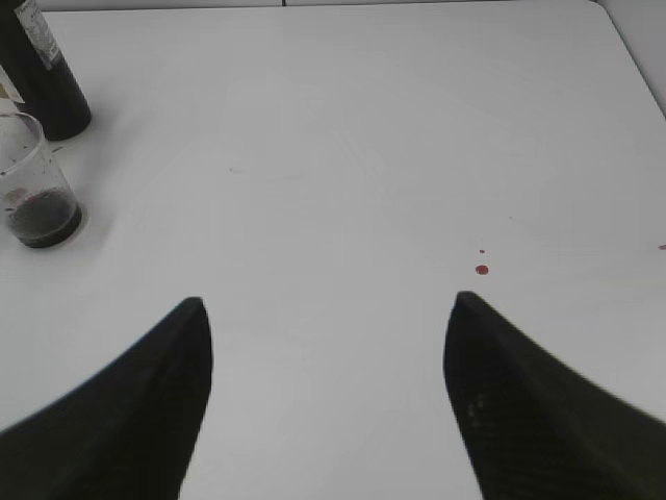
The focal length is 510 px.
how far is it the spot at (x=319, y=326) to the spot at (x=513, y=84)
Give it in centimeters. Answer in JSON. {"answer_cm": 33.2}
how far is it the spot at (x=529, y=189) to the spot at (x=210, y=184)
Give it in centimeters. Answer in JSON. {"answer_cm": 27.7}
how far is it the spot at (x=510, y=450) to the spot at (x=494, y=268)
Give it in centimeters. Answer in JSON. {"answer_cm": 31.4}
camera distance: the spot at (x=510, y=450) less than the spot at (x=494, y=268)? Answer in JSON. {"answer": true}
